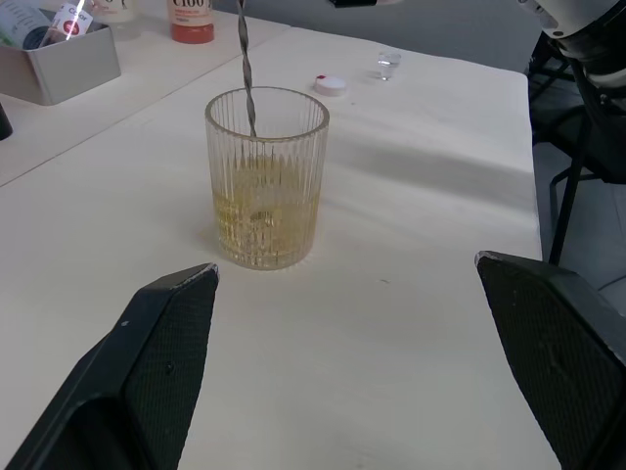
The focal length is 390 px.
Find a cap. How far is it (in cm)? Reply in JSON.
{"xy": [329, 84], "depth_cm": 46.2}
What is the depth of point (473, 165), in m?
0.374
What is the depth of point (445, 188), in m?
0.341
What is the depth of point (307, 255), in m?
0.267
